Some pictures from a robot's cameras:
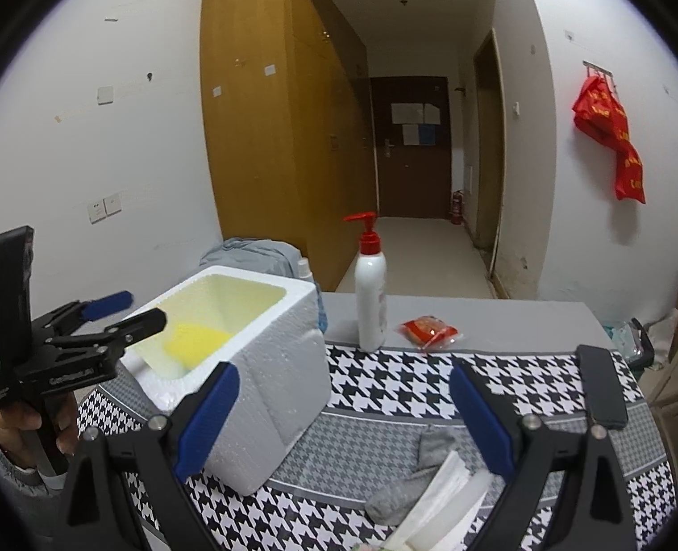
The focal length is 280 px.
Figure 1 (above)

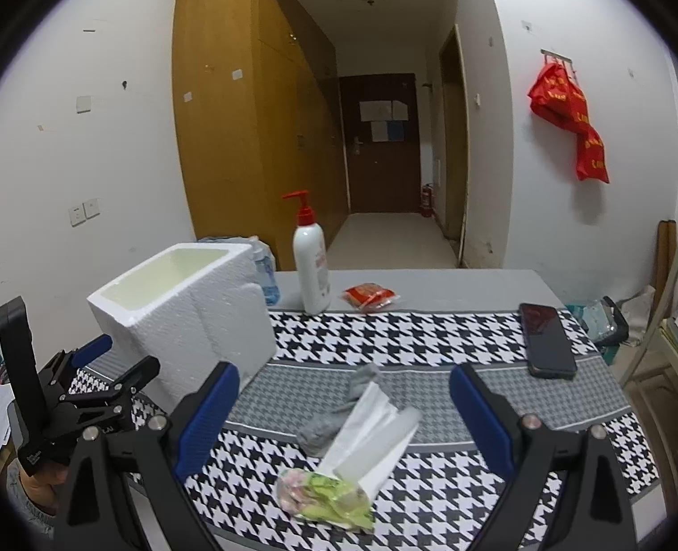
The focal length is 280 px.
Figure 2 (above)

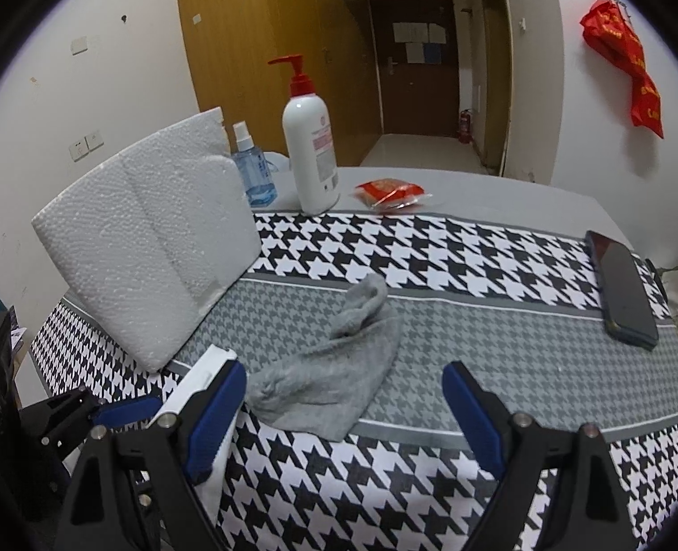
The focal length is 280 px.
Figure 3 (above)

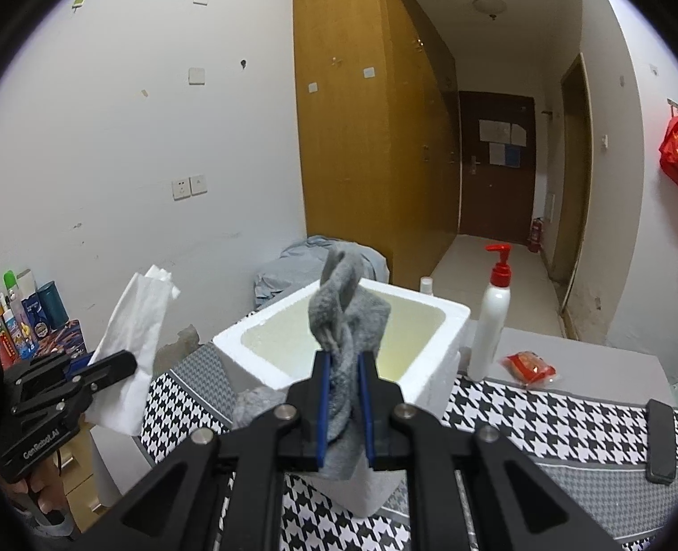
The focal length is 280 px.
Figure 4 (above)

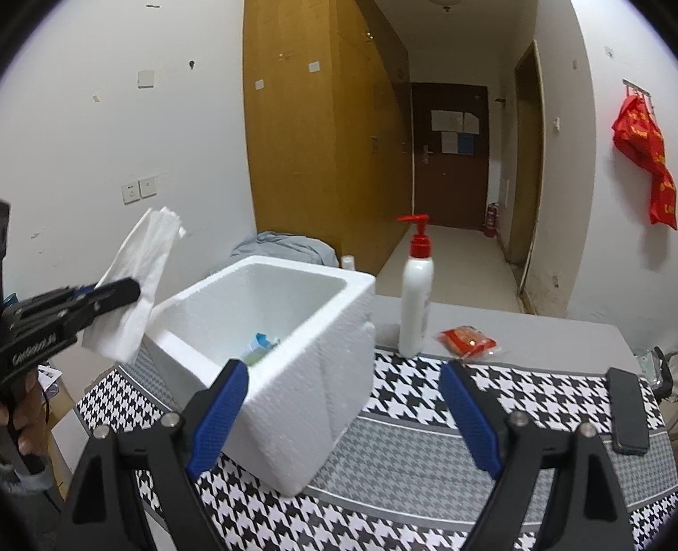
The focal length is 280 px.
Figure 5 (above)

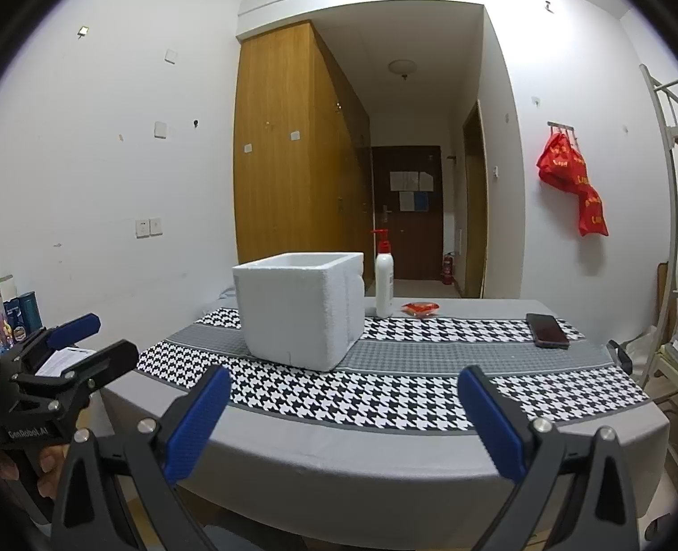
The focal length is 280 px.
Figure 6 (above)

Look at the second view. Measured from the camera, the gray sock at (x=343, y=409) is 25.2 cm away.
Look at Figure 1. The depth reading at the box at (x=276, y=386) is 21.9 cm.
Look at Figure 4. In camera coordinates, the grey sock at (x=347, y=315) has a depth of 12.2 cm.
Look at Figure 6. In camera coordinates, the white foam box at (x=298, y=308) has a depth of 39.1 cm.
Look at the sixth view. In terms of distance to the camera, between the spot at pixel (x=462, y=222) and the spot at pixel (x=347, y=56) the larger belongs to the spot at pixel (x=462, y=222).
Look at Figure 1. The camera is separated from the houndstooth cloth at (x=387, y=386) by 33.4 cm.
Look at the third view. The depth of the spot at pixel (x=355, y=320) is 15.5 cm.
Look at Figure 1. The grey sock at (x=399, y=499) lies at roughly 17.0 cm from the camera.
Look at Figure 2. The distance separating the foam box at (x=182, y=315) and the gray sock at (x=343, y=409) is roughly 18.2 cm.
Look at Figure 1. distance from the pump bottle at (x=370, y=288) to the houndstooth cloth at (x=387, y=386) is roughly 13.1 cm
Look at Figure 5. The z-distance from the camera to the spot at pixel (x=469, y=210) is 340.8 cm.
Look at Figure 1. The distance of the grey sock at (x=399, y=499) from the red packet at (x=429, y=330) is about 25.9 cm.
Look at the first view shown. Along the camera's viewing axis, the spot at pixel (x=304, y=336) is 25.3 cm out.
